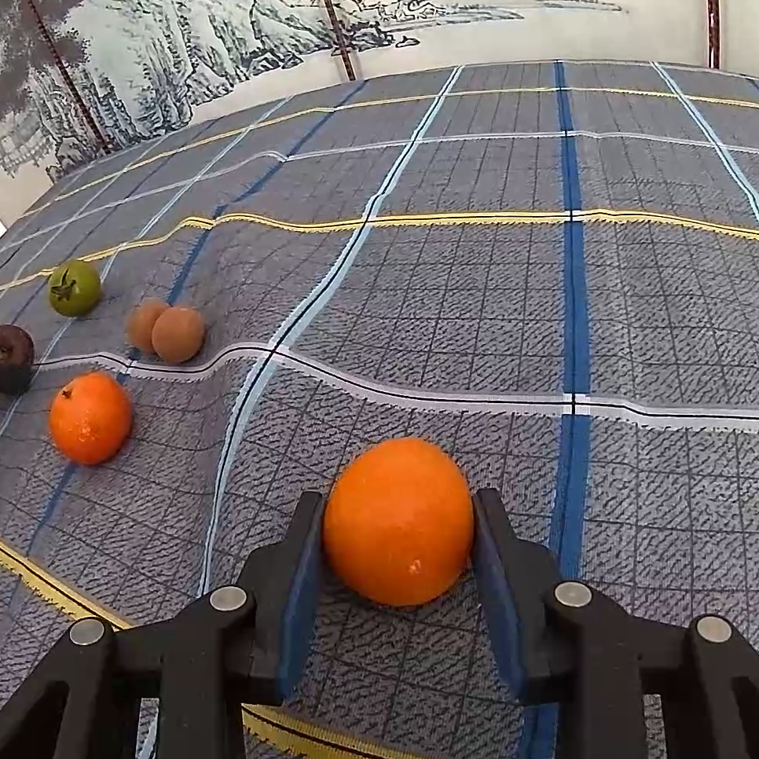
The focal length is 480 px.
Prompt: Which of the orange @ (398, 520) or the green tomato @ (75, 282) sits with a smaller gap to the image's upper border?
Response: the green tomato

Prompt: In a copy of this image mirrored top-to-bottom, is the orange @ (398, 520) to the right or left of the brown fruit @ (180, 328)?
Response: right

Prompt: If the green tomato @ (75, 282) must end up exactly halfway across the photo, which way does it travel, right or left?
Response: right

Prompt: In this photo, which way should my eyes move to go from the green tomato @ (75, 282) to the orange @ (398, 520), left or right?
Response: right

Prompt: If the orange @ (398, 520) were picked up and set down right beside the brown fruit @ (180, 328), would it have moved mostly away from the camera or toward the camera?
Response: away from the camera

